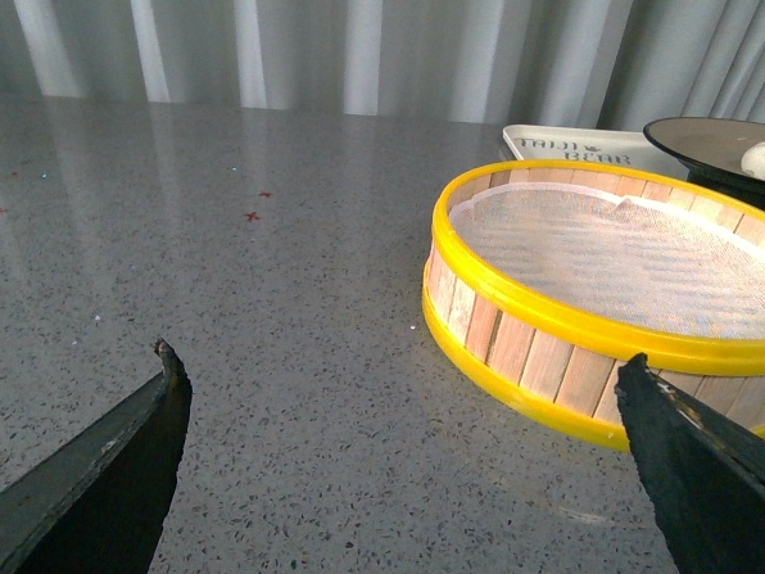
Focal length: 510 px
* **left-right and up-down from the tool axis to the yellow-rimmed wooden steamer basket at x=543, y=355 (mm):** right 79 and down 81
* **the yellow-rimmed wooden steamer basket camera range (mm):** 236
